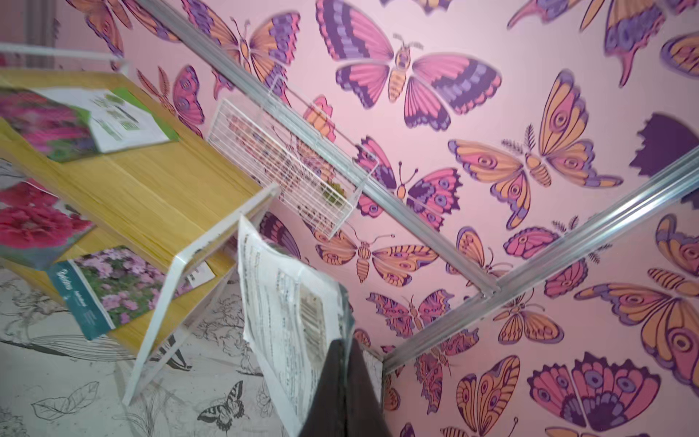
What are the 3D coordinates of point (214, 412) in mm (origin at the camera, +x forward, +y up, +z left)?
(452, -339, 237)

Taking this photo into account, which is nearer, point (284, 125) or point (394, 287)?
point (284, 125)

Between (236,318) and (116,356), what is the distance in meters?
0.213

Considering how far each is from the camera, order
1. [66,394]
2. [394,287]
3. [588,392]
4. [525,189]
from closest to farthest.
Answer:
[66,394] → [588,392] → [525,189] → [394,287]

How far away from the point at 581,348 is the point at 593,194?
0.279m

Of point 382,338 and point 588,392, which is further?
point 382,338

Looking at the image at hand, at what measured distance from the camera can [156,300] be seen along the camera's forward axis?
0.355m

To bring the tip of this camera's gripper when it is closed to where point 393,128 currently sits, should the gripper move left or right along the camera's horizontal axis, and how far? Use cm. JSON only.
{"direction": "right", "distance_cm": 10.7}

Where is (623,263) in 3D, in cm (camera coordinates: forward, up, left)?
(45.3, -8.3, -51.8)

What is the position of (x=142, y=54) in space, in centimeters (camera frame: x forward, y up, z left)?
(55.9, 34.2, 45.8)

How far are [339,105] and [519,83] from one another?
0.342 metres

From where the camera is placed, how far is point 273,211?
671mm

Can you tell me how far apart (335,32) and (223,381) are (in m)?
0.679

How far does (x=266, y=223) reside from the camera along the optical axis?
0.691 meters

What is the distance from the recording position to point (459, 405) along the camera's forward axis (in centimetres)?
54.4

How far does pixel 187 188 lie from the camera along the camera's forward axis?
31.3 cm

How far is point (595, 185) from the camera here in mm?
488

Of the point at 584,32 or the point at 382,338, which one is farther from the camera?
the point at 382,338

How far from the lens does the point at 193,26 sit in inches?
19.98

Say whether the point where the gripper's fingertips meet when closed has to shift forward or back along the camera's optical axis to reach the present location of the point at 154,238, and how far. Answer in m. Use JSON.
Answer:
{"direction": "forward", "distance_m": 0.156}

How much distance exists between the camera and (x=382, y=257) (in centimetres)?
66.7

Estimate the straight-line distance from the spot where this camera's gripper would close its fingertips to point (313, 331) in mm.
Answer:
19

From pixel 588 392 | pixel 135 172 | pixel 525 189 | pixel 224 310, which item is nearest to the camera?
pixel 135 172

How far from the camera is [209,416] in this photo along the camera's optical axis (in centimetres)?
44.5

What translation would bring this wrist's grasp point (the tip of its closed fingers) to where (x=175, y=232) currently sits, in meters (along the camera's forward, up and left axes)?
(0.173, 0.033, 0.184)

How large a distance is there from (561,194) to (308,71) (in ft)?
1.897

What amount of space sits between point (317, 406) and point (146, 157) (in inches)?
14.02
